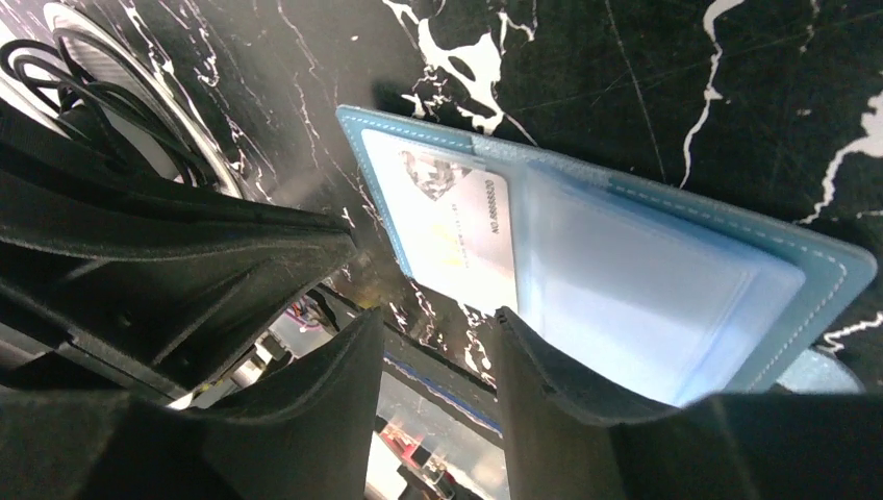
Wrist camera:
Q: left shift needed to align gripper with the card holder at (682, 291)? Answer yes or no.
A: No
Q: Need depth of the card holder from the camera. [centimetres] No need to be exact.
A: 12 cm
